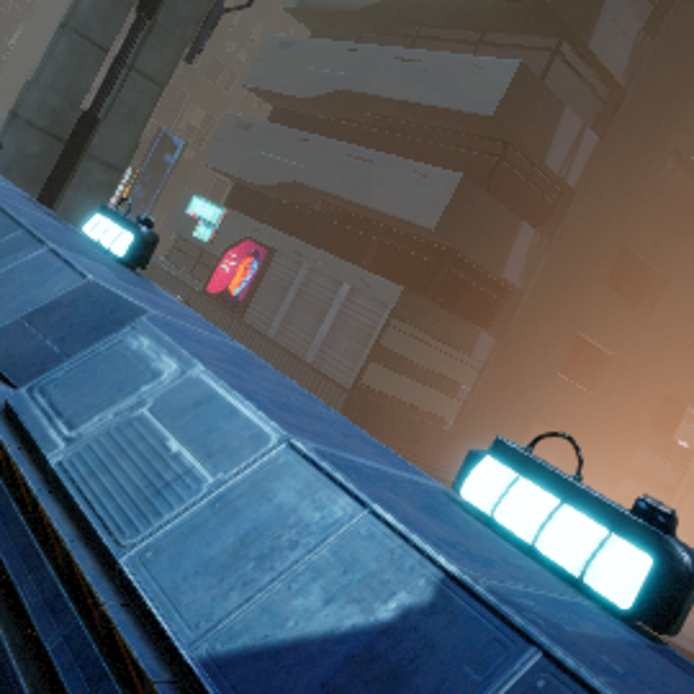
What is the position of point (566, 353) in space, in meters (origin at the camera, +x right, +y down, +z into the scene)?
(6.43, 0.14, 23.64)

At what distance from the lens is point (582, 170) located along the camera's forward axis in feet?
70.0

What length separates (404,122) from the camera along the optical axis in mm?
23139

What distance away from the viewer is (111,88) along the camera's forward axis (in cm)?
1461

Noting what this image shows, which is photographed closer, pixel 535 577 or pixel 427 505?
pixel 535 577

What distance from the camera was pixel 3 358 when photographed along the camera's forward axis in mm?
5654

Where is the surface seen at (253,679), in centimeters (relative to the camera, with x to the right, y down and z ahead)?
(-32, 115, 295)

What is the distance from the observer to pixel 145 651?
127 inches

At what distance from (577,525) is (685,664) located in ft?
2.39

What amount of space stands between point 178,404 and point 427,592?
6.31ft

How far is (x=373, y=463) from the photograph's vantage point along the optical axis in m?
4.33

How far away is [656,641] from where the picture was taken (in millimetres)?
3552

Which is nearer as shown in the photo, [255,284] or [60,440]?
[60,440]

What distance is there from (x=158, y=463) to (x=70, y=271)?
2684mm

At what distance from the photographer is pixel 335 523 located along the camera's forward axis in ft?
11.2

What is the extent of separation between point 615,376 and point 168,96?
2812cm

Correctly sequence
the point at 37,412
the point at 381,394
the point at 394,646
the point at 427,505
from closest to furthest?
the point at 394,646 → the point at 427,505 → the point at 37,412 → the point at 381,394

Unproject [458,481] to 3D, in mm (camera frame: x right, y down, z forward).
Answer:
(611, 714, 4433)

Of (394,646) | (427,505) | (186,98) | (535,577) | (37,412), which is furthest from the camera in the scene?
(186,98)

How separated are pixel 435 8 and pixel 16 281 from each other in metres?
19.1

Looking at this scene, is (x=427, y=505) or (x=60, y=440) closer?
(x=427, y=505)

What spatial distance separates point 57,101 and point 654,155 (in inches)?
643

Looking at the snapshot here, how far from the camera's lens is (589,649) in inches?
114
